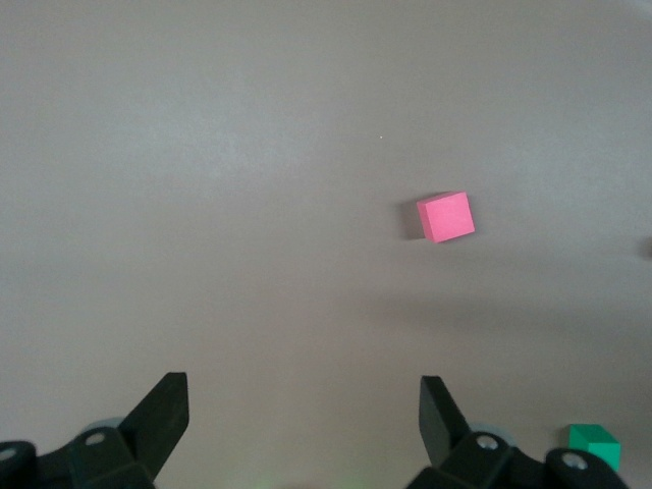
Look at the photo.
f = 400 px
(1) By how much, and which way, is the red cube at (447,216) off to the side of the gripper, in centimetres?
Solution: right: 17.8
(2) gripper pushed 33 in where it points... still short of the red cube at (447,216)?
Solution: no
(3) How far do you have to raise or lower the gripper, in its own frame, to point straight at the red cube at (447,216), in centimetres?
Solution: up: 7.3
